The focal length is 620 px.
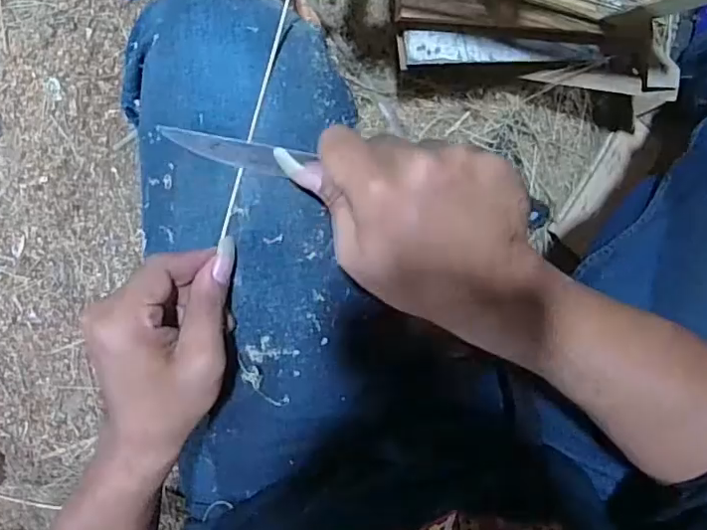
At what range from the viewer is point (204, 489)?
0.468 meters

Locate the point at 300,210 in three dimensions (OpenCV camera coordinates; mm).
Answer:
(-30, -31, 354)

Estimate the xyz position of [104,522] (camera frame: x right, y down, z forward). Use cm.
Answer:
(-14.5, 16.8, 33.8)

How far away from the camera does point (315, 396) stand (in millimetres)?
404

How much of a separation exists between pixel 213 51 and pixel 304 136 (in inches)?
2.78

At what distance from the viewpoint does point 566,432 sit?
447 millimetres

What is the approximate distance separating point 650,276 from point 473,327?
195 mm

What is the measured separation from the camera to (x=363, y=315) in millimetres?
425

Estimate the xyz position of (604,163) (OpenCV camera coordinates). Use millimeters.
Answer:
(359, -127, 808)

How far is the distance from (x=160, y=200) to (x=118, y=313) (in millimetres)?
83

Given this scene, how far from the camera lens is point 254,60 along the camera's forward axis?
0.319 meters

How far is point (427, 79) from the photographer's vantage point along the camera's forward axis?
2.390 ft

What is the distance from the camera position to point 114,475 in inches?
13.22

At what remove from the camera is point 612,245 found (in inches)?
19.31

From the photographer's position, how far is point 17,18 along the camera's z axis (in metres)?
0.777
